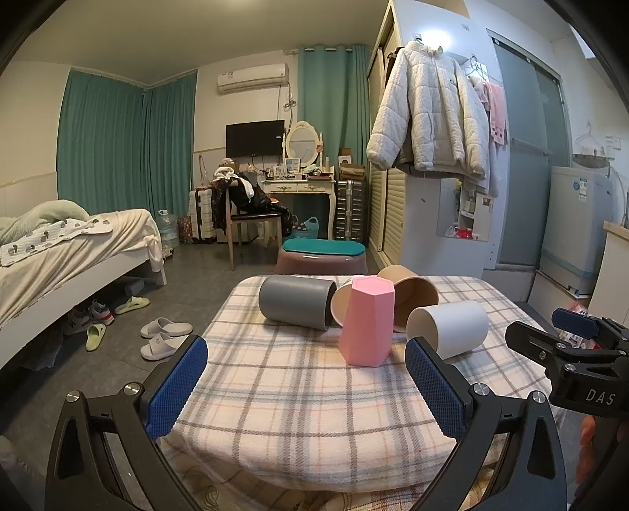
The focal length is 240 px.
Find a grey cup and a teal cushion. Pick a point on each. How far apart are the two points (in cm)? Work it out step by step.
Grey cup: at (297, 301), depth: about 32.4 cm
Teal cushion: at (324, 247), depth: about 90.4 cm
Difference across the image: about 14.8 cm
Depth difference = 90.4 - 32.4 = 58.0 cm
Distance = sqrt(difference across the image^2 + depth difference^2) = sqrt(14.8^2 + 58.0^2) = 59.9 cm
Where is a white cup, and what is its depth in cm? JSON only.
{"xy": [447, 324], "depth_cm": 23.5}
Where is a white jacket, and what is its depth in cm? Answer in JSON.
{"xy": [428, 114], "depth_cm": 83.9}
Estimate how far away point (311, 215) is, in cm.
263.8
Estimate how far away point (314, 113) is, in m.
2.392
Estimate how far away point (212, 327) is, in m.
0.344
